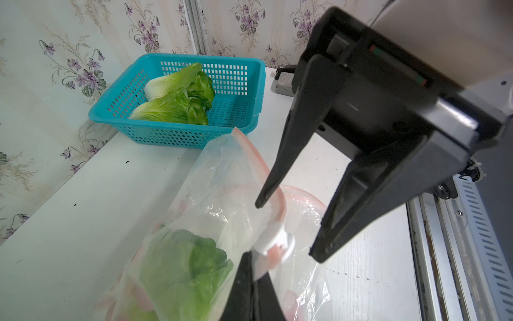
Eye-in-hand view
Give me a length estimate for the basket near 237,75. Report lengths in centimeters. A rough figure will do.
36 centimetres or so.
